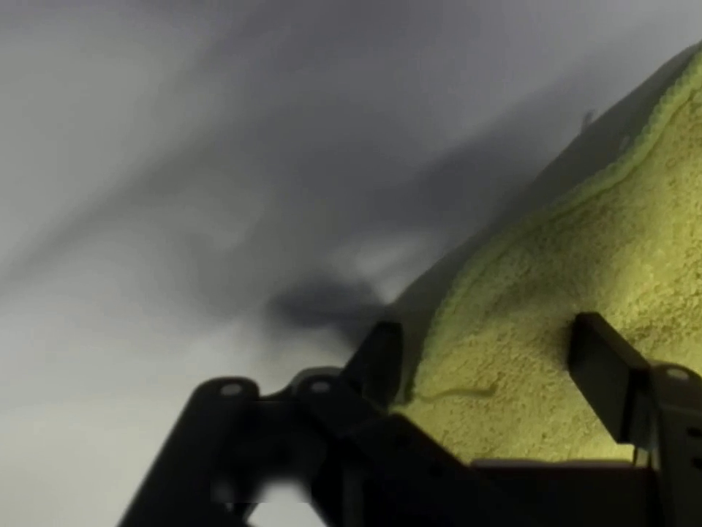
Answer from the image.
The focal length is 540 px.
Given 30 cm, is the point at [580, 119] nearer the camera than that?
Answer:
yes
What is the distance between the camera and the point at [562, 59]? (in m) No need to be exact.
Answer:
It's roughly 0.13 m from the lens.
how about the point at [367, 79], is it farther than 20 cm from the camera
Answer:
no
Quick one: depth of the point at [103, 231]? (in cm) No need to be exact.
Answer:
Estimated at 14 cm.
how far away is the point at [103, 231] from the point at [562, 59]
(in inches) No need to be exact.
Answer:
I get 5 in.
